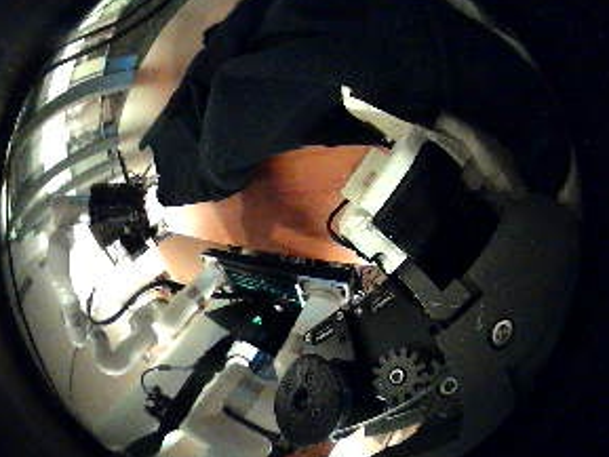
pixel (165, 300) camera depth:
16.7 in
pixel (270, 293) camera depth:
20.1 in
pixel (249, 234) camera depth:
12.1 in
